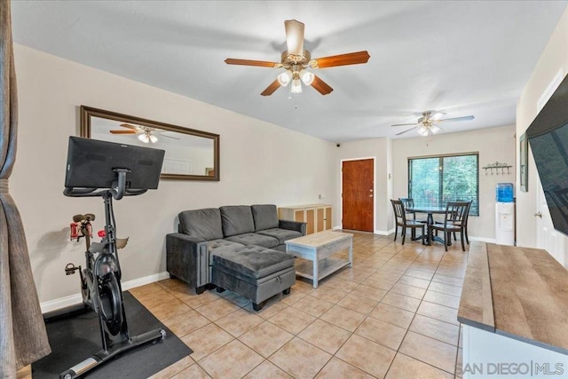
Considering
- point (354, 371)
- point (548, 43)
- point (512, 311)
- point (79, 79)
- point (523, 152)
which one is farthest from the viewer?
point (523, 152)

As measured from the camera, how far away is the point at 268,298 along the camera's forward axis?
7.93ft

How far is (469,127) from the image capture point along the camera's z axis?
4.88 meters

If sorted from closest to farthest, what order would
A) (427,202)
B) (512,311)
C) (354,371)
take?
(512,311) → (354,371) → (427,202)

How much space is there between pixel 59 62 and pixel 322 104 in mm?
3063

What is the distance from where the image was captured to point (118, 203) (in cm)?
267

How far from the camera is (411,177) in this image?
237 inches

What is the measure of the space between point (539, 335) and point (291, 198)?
4.45 m

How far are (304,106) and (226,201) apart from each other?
196cm

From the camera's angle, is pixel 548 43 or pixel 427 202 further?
pixel 427 202

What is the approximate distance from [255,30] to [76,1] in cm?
125

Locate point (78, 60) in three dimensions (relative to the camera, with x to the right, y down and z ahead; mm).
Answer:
(-2066, -1294, 2383)

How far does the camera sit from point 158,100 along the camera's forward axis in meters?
3.02

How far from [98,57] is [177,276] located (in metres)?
2.46

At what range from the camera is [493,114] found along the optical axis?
399 centimetres

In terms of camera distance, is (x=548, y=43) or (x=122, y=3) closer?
(x=122, y=3)

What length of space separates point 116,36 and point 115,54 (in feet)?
1.01

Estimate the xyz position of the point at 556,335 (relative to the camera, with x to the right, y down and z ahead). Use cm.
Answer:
(92, 49, 80)

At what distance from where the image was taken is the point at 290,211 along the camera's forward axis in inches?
181

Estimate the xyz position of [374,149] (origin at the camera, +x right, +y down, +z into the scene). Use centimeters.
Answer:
(230, -101, 598)

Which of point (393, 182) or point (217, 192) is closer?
point (217, 192)

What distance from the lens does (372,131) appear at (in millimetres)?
5289

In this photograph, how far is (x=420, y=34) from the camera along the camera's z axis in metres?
1.98
